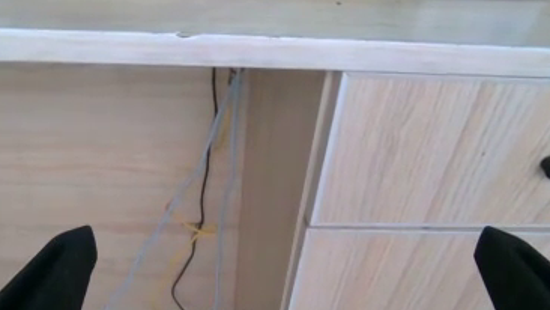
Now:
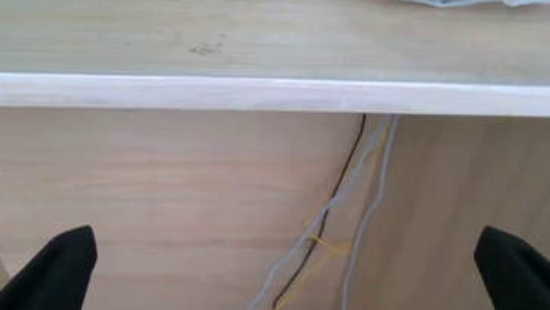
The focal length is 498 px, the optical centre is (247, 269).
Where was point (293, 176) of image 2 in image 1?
[159, 159]
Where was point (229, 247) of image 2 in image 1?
[112, 231]
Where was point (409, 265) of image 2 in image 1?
[249, 246]
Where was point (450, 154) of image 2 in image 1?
[257, 130]
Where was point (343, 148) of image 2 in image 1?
[201, 130]
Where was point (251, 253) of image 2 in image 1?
[137, 238]
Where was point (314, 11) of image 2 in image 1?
out of view
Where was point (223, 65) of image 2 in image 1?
out of view
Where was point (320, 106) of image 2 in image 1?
out of view
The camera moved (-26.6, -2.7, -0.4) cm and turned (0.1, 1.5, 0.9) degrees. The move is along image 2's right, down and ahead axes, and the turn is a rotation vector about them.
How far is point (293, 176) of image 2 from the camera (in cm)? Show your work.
Same point in image 1: (159, 159)
Lens distortion: small
With the camera's turn undone = (159, 159) rotated by (-0.1, -1.5, -0.9) degrees = (144, 161)
Disparity in x = 144 - 293 = -149 px
Pixels from centre = 144 - 247 = -103 px
Depth = (focal length * move right - pixels from centre * move ahead) / disparity = (498 * (-26.6) - (-103) * (-0.4)) / (-149) = (-13246.8 - 41.2) / (-149) = -13288 / (-149) = 89.2 cm
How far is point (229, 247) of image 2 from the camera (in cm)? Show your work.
Same point in image 1: (112, 231)
Lens distortion: small
With the camera's turn undone = (112, 231) rotated by (-0.1, -1.5, -0.9) degrees = (97, 234)
Disparity in x = 97 - 229 = -132 px
Pixels from centre = 97 - 247 = -150 px
Depth = (focal length * move right - pixels from centre * move ahead) / disparity = (498 * (-26.6) - (-150) * (-0.4)) / (-132) = (-13246.8 - 60) / (-132) = -13306.8 / (-132) = 100.8 cm
